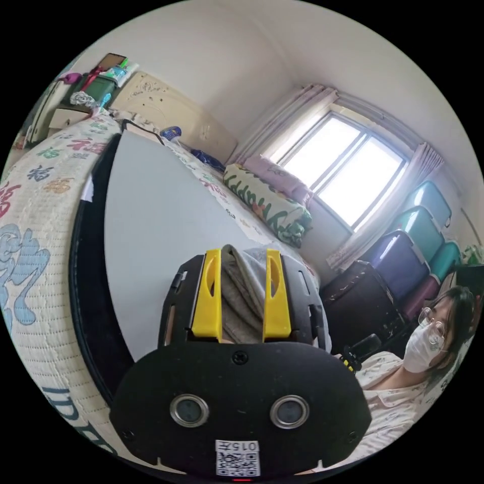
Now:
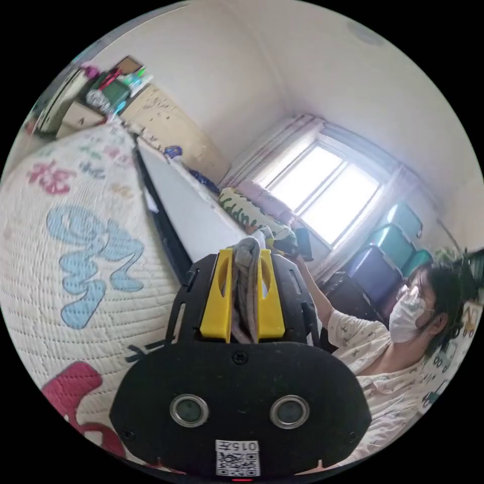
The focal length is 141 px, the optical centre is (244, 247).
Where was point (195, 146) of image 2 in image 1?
[196, 125]
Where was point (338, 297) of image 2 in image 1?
[358, 291]
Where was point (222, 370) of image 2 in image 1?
on the gripper
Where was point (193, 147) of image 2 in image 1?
[195, 126]
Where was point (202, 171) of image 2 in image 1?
[205, 150]
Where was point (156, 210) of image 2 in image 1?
[89, 200]
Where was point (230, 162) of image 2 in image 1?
[237, 138]
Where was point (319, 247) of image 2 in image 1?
[338, 229]
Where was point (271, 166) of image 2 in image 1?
[281, 139]
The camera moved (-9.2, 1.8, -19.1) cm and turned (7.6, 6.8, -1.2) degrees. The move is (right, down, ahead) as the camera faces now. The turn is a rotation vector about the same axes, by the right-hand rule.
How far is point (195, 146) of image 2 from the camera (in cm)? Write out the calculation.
Same point in image 1: (196, 125)
Lens distortion: too large to triangulate
Estimated depth ≈ 203.5 cm
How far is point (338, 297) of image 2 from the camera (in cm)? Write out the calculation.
Same point in image 1: (358, 291)
Lens distortion: too large to triangulate
Estimated depth ≈ 101.6 cm
